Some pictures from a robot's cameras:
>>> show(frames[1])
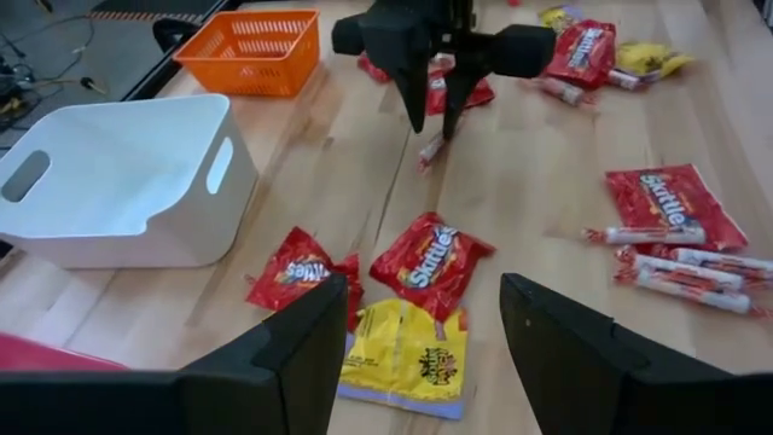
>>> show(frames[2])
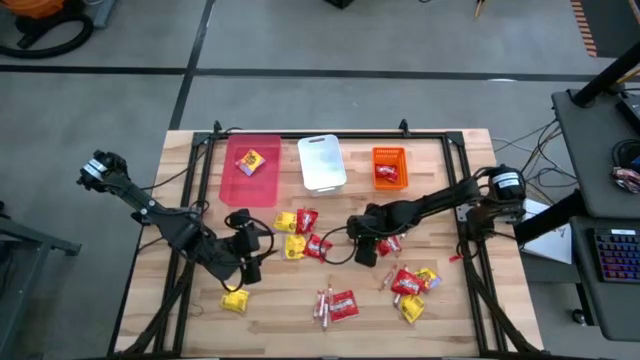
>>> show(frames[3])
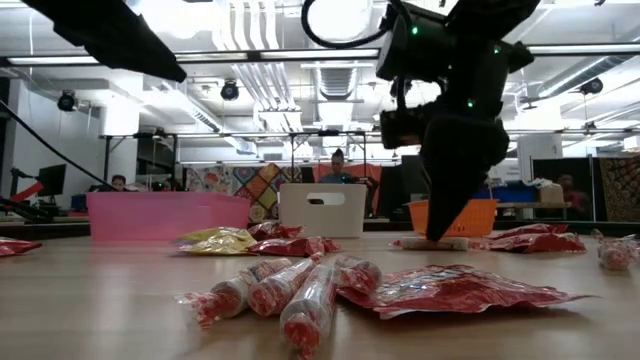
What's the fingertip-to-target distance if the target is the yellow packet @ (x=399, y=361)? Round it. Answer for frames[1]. 16 cm
